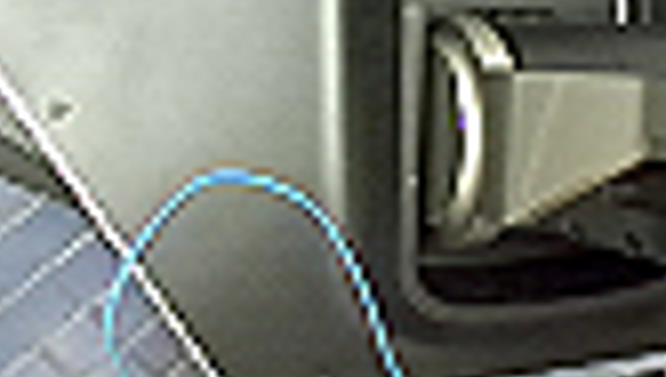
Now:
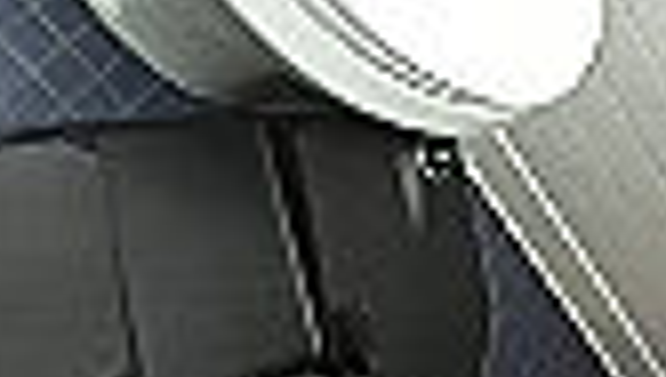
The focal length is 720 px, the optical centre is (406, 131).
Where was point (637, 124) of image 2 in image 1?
out of view
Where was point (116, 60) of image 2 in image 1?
out of view
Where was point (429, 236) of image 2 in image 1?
out of view
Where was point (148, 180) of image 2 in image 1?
out of view
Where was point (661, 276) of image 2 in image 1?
out of view
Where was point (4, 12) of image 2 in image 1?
out of view
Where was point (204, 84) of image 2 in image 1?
out of view
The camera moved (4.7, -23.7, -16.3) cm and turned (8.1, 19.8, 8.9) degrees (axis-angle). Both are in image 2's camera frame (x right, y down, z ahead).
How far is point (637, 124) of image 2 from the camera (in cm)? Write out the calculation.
Same point in image 1: out of view, so can't triangulate
Depth ~ 100.2 cm
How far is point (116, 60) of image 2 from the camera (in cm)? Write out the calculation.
Same point in image 1: out of view, so can't triangulate
Depth ~ 87.2 cm
